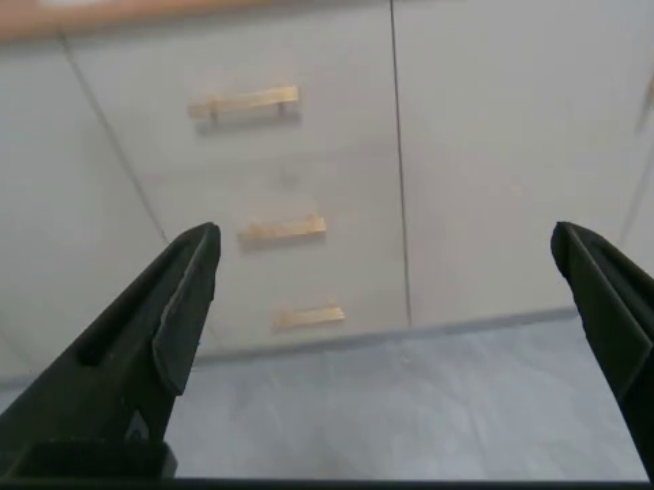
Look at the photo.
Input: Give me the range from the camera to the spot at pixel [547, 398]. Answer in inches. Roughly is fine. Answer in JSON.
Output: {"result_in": 36}
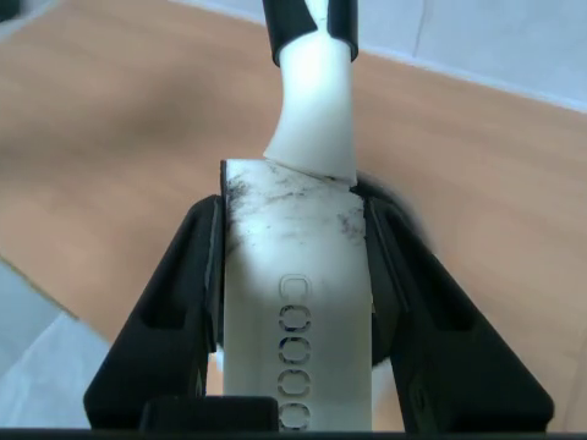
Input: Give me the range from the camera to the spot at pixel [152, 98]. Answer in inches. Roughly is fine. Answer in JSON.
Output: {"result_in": 26}
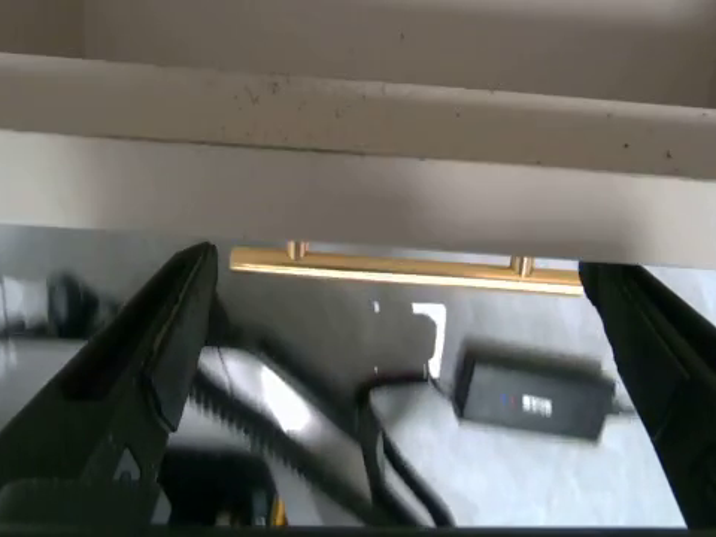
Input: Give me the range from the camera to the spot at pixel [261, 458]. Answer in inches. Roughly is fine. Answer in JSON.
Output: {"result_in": 19}
